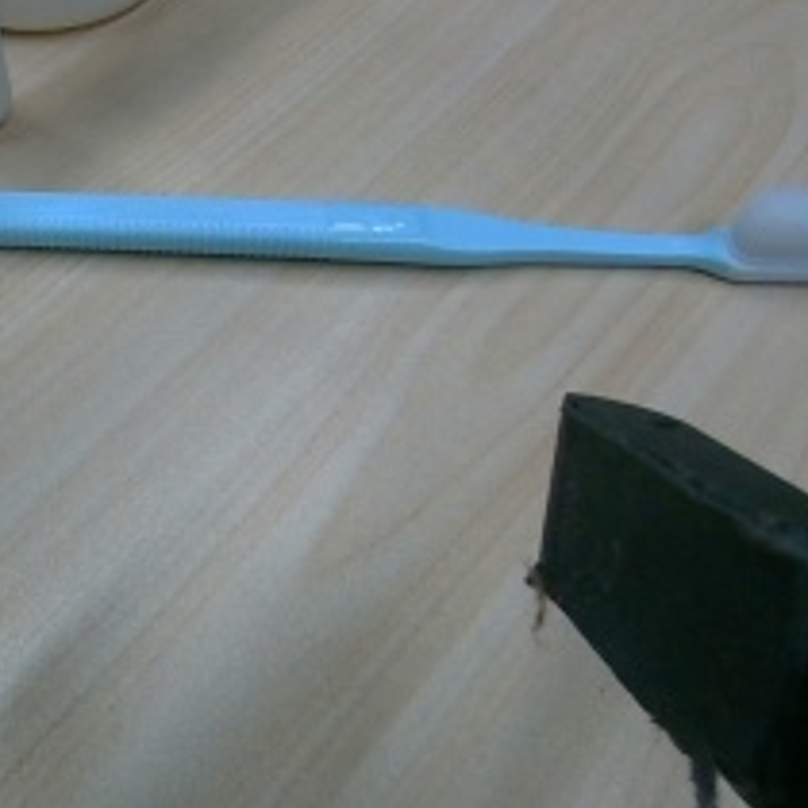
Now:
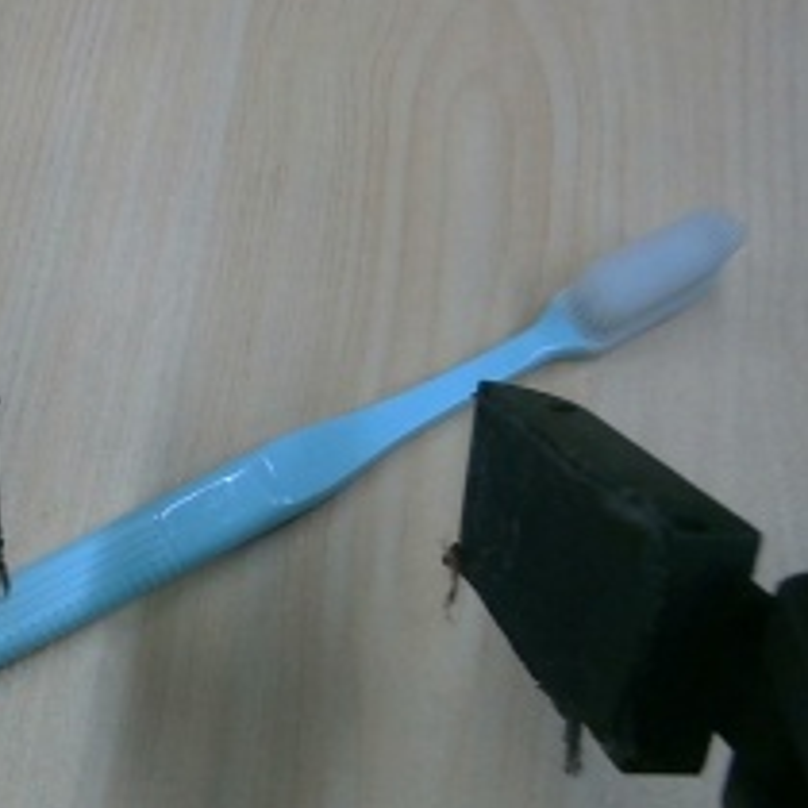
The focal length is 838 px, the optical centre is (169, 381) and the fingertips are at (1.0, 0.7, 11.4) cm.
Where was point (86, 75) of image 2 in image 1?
out of view
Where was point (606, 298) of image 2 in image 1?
[762, 216]
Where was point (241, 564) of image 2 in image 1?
[371, 279]
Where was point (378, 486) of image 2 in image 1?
[507, 281]
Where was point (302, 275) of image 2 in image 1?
[521, 143]
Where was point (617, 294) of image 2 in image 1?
[775, 218]
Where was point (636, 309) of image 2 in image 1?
[788, 245]
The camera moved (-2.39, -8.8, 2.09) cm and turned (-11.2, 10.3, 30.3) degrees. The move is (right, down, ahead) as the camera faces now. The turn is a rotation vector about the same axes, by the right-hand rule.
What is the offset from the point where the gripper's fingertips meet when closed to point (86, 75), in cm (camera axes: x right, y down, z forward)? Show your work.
Match in image 1: out of view, so can't triangulate
Depth by eye ~ 17.1 cm
Right of the camera = (x - centre x) * depth / focal length = (86 - 169) * 17.1 / 838 = -1.7 cm
Down from the camera = (y - centre y) * depth / focal length = (75 - 381) * 17.1 / 838 = -6.2 cm
From the fingertips = (right, down, depth) - fingertips = (-1.7, -6.2, 17.1) - (1.0, 0.7, 11.4) = (-2.7, -6.9, 5.7) cm
Is that point where the fingertips would close? no
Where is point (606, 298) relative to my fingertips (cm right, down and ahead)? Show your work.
Match in image 1: (762, 216)
Lens distortion: small
With the camera's turn undone = (762, 216) rotated by (11.2, -10.3, -30.3) degrees = (408, -177)
Disparity in y = -177 - 298 = -475 px
Pixels from centre = -177 - 381 = -558 px
Depth = (focal length * move down - pixels from centre * move ahead) / disparity = (838 * (-8.8) - (-558) * 2.09) / (-475) = (-7374.4 - (-1166.22)) / (-475) = -6208.18 / (-475) = 13.1 cm
Right of the camera = (x - centre x) * depth / focal length = (606 - 169) * 13.1 / 838 = 6.8 cm
Down from the camera = (y - centre y) * depth / focal length = (298 - 381) * 13.1 / 838 = -1.3 cm
From the fingertips = (right, down, depth) - fingertips = (6.8, -1.3, 13.1) - (1.0, 0.7, 11.4) = (5.8, -2.0, 1.7) cm
Is that point where the fingertips would close? no
